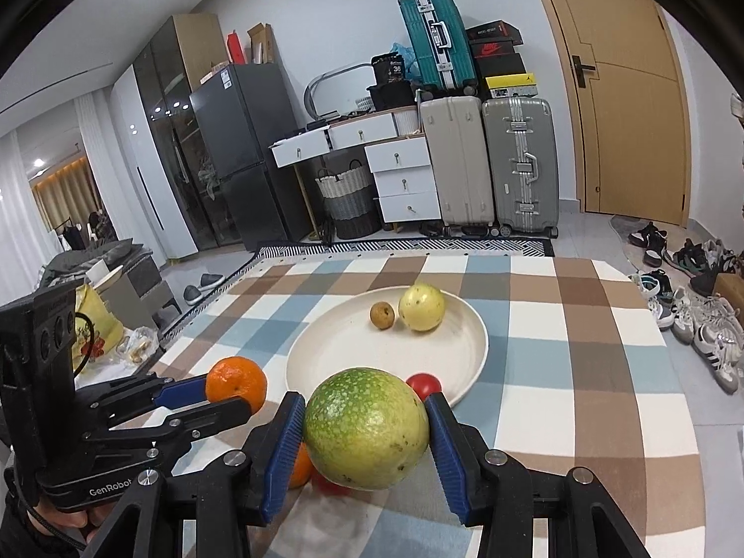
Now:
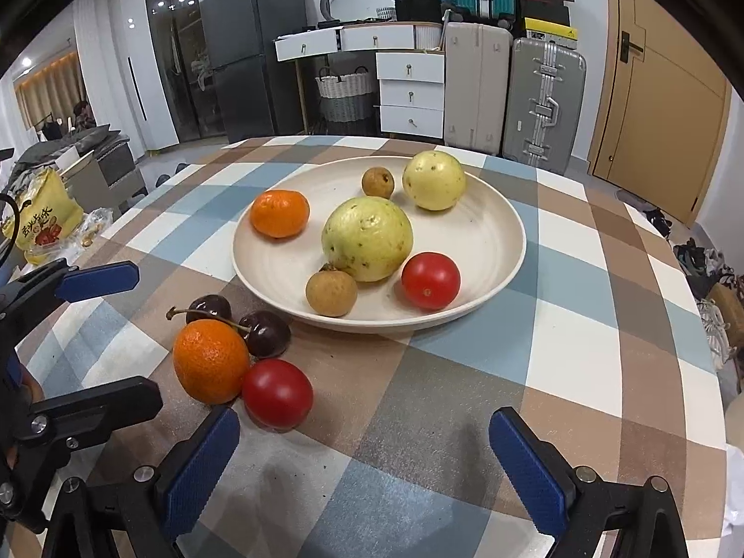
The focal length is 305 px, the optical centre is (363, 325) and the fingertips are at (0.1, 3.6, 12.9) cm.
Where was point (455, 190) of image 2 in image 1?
[437, 314]
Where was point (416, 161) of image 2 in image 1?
[406, 296]
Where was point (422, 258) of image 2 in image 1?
[413, 379]
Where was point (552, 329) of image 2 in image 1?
[516, 405]
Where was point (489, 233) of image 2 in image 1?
[467, 339]
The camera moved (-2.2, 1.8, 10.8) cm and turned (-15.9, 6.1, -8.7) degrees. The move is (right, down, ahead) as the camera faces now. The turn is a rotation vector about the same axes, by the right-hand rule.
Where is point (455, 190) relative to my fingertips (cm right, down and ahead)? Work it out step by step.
Same point in image 1: (437, 314)
Lens distortion: too large to triangulate
Depth ≈ 24.0 cm
Right of the camera ≈ 8.1 cm
Down from the camera ≈ -11.8 cm
Offset = (right, down, depth) - fingertips = (8.1, -11.8, 24.0) - (0.1, 3.6, 12.9) = (8.0, -15.4, 11.1) cm
Would closing now pinch that exact spot? no
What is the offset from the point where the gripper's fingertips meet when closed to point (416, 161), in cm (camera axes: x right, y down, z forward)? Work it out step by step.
Same point in image 1: (406, 296)
Lens distortion: too large to triangulate
Depth ≈ 23.6 cm
Right of the camera ≈ 4.7 cm
Down from the camera ≈ -14.4 cm
Offset = (right, down, depth) - fingertips = (4.7, -14.4, 23.6) - (0.1, 3.6, 12.9) = (4.6, -18.0, 10.7) cm
Would closing now pinch that exact spot? no
